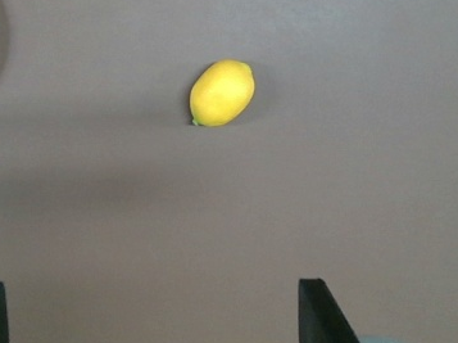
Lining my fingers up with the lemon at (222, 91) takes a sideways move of 5.5 centimetres right.
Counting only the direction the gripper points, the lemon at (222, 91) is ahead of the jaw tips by 40.2 centimetres.
